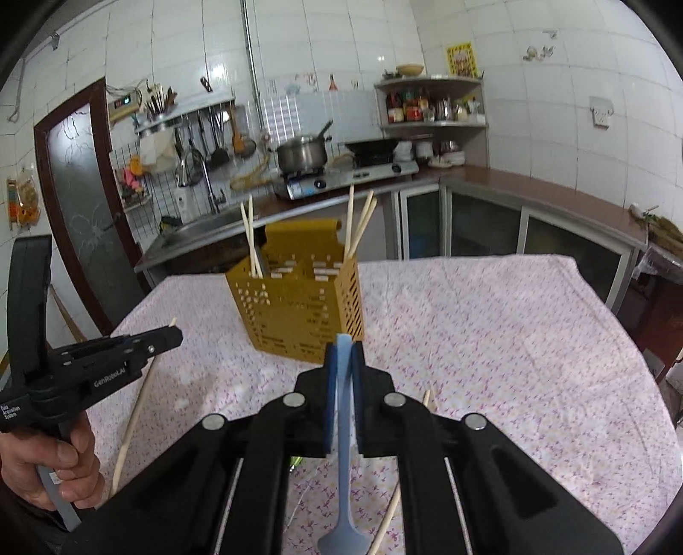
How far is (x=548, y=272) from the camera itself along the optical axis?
0.414m

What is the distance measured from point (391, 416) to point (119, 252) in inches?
71.70

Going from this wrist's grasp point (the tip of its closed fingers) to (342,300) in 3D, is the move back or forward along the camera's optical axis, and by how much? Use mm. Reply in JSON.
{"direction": "forward", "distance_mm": 156}

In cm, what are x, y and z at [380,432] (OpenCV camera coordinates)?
(1.1, 4.5, 6.8)

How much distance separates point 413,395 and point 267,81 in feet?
5.527

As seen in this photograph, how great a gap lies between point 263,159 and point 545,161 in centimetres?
169.7

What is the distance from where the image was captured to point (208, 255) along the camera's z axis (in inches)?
40.23

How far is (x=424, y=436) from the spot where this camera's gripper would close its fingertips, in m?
0.074

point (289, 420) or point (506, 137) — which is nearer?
point (289, 420)

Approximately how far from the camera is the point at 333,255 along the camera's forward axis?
0.333m

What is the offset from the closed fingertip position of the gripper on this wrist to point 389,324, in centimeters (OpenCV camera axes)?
(7.0, 2.9, 25.3)

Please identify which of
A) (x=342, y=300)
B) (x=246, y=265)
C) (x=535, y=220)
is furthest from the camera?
(x=535, y=220)

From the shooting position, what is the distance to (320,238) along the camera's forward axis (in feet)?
1.072

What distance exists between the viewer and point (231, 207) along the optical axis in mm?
1348

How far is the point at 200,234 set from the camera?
102.6 cm

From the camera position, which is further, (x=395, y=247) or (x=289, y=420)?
(x=395, y=247)

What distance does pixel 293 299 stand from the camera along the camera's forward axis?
0.290 metres

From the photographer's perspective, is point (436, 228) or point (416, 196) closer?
point (416, 196)

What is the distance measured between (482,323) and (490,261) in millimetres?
203

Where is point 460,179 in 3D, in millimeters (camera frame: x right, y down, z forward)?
(602, -509, 1173)

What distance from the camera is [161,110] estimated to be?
37.15 inches

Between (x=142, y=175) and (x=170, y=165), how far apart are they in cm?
23.2

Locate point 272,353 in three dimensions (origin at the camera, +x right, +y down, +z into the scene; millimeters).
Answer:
(-99, 106, 361)

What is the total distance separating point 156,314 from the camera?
48.3cm

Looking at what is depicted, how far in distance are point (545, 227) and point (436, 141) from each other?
1.199 meters

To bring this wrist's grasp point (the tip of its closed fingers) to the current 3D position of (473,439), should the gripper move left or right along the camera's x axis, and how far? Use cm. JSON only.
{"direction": "right", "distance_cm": 3.4}

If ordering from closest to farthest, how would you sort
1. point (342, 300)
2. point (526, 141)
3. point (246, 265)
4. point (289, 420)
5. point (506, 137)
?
point (289, 420) < point (342, 300) < point (246, 265) < point (526, 141) < point (506, 137)
